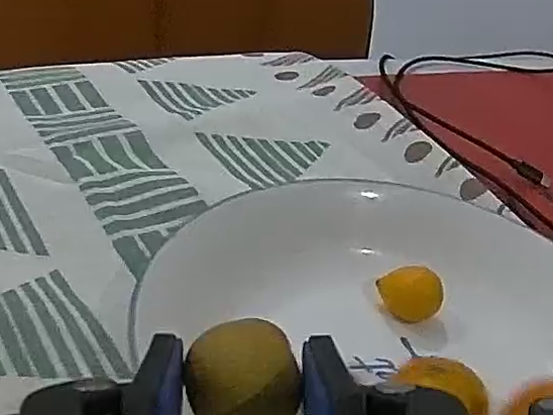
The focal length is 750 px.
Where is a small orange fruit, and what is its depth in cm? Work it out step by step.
Position in the image: (414, 292)
Edge pixels: (385, 307), (440, 280)
Size in pixels = √((440 − 385)² + (307 − 280)²) = 61 px
True size ≈ 2.6 cm
Distance from the camera = focal length × true size / size in pixels = 750 × 2.6 / 61 = 32.0 cm
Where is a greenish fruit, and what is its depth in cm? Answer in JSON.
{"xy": [245, 387], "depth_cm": 13.4}
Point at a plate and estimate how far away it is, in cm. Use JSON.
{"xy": [296, 255], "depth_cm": 31.8}
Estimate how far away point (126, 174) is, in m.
0.384
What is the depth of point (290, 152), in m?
0.432
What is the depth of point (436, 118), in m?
0.530
